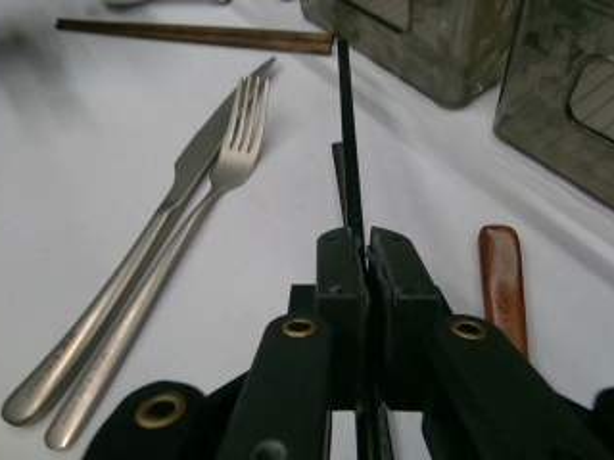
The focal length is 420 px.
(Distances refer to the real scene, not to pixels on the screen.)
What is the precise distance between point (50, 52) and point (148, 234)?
0.785 ft

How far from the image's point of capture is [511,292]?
154 mm

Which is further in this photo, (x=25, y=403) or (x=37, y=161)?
(x=37, y=161)

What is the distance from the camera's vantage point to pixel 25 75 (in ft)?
1.081

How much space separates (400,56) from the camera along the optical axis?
0.745 ft

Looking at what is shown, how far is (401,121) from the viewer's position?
223mm

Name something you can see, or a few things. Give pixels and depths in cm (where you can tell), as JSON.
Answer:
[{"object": "brown wooden spoon", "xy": [503, 280], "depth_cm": 15.7}, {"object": "black chopstick", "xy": [346, 123]}]

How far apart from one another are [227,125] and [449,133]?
12.2 centimetres

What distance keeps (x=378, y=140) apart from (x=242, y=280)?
0.101 metres

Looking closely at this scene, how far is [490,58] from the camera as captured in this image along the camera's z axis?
20.4 cm

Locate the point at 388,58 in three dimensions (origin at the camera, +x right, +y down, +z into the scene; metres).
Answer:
(0.047, -0.099, 0.238)

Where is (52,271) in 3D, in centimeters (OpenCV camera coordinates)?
(-12.8, 2.1, 21.3)

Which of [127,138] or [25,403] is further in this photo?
[127,138]

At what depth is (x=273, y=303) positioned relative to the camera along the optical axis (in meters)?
0.179

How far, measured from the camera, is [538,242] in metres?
0.170

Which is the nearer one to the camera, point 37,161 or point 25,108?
point 37,161

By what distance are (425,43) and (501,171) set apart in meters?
0.075

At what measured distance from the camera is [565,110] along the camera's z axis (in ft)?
0.536
